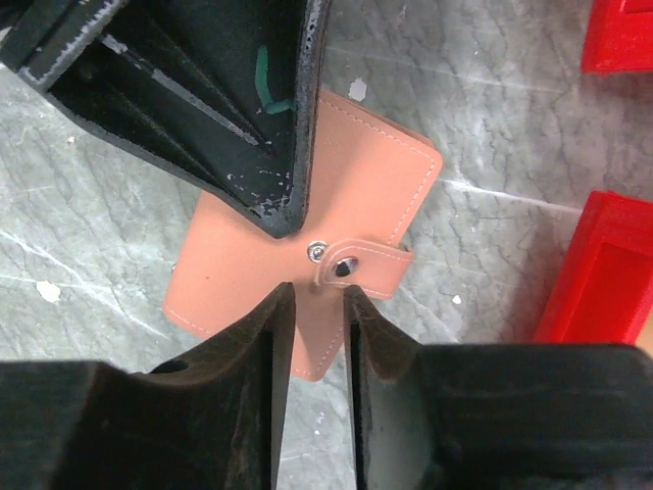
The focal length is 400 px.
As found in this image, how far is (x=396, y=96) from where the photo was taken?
0.501 feet

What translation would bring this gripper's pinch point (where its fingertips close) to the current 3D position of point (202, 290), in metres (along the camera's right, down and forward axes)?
(-0.048, 0.002, 0.007)

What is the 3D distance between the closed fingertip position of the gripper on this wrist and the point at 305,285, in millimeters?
9

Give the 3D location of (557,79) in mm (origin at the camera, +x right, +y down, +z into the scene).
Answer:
(85, -62, 151)

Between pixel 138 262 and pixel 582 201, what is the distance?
18.9cm

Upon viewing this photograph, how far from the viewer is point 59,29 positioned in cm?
7.5

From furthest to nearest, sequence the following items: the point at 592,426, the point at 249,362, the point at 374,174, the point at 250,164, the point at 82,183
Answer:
the point at 82,183 → the point at 374,174 → the point at 250,164 → the point at 249,362 → the point at 592,426

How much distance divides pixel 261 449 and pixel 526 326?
14.1 cm

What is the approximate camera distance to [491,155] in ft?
0.522

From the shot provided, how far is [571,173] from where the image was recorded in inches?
6.33

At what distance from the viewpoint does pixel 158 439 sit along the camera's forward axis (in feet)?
0.144

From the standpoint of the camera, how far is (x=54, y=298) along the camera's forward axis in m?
0.178

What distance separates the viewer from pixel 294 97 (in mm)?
100

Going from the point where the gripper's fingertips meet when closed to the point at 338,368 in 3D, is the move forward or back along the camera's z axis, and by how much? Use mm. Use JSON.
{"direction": "forward", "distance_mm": 39}

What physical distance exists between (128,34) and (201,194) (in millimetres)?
74

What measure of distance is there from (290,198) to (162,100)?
0.044m

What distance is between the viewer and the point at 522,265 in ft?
0.566

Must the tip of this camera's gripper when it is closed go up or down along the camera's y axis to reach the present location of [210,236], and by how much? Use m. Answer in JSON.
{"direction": "up", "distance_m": 0.019}

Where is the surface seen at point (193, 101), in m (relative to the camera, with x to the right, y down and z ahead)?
(-0.033, -0.033, 0.094)

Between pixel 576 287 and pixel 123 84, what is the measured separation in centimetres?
15.4

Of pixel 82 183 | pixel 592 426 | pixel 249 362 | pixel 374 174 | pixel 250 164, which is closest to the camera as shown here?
pixel 592 426

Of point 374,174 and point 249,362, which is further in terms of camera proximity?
point 374,174

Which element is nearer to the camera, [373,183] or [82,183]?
[373,183]

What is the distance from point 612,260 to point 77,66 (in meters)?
0.163

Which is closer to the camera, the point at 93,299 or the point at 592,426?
the point at 592,426

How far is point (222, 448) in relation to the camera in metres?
0.061

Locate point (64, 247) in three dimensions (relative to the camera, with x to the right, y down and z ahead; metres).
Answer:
(-0.116, 0.002, 0.171)
